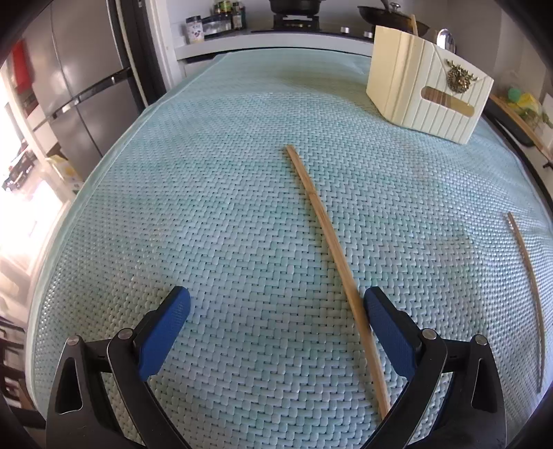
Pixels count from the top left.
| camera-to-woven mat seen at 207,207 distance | 14.8cm |
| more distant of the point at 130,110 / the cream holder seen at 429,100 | the point at 130,110 |
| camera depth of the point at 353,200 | 14.7cm |
